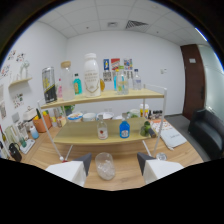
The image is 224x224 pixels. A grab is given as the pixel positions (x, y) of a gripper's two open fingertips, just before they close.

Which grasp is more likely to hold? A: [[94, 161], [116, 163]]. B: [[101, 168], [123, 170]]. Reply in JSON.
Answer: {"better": "A", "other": "finger_hits_object"}

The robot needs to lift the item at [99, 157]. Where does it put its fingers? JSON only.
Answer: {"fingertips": [[93, 165], [115, 161]]}

